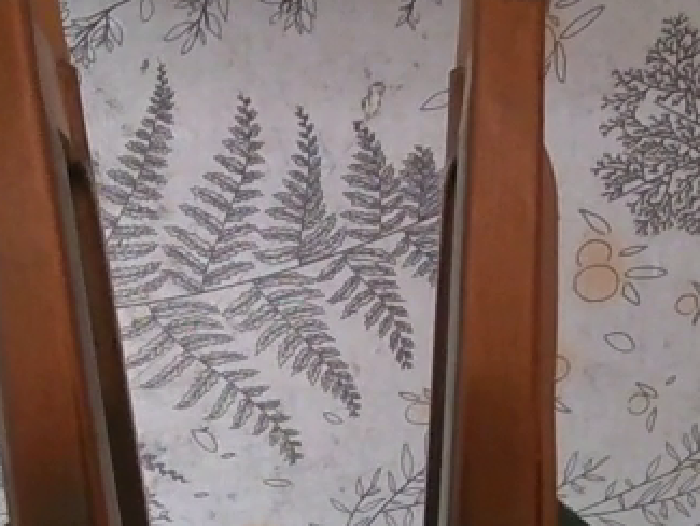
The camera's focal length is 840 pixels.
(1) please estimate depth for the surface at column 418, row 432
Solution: 21.3 cm
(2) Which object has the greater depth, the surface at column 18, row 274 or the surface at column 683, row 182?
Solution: the surface at column 683, row 182
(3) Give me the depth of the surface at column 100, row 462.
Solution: 7.1 cm
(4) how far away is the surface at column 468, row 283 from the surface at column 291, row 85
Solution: 11.1 cm
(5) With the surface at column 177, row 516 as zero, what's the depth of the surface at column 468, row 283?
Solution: -13.9 cm
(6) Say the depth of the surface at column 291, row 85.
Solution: 17.5 cm
